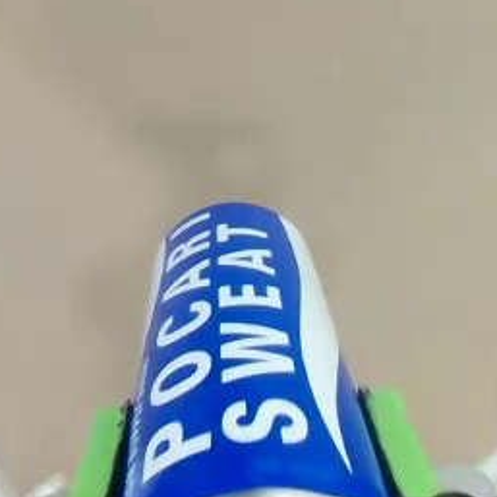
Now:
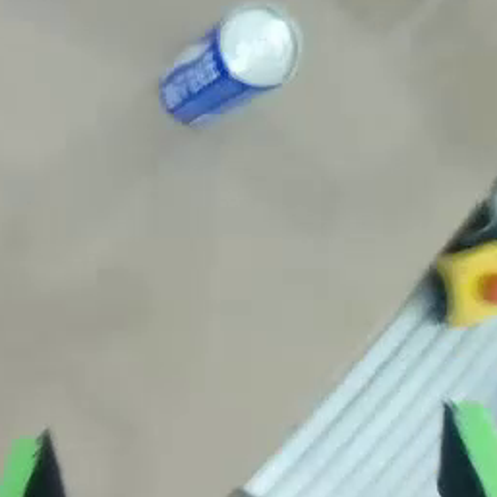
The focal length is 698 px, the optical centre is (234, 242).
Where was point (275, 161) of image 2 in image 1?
[468, 200]
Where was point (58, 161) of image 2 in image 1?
[223, 177]
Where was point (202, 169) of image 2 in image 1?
[383, 201]
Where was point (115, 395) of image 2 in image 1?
hidden
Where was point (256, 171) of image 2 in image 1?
[445, 209]
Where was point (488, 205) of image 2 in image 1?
out of view
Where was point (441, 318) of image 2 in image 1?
out of view
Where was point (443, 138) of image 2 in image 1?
out of view
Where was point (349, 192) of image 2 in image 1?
out of view
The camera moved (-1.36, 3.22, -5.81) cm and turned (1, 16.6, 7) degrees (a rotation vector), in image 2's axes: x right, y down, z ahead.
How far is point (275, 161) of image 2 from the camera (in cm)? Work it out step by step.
In image 1: (468, 200)
Lens distortion: too large to triangulate
Estimated depth ~ 54.1 cm
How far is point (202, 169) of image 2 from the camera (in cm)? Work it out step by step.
In image 1: (383, 201)
Lens distortion: small
Corrected for the turn = (383, 201) rotated by (-1, -16.6, -7) degrees = (174, 209)
Disparity in y = 209 - 169 = 40 px
Pixels from centre = 209 - 242 = -33 px
Depth = (focal length * move down - pixels from centre * move ahead) / disparity = (698 * 3.22 - (-33) * (-5.81)) / 40 = (2247.56 - 191.73) / 40 = 2055.83 / 40 = 51.4 cm
